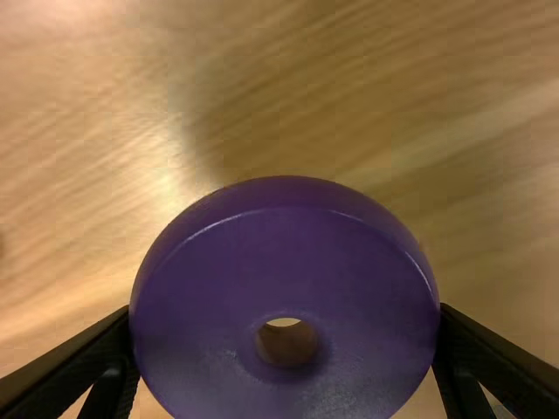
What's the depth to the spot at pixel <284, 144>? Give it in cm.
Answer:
14.7 cm
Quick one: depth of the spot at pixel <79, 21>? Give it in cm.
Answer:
12.4 cm
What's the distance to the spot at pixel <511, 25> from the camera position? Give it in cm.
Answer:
13.5 cm
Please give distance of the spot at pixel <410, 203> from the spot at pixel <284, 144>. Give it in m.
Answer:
0.067 m
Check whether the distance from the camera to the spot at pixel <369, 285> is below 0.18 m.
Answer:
yes
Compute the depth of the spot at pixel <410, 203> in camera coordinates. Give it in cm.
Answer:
16.2 cm
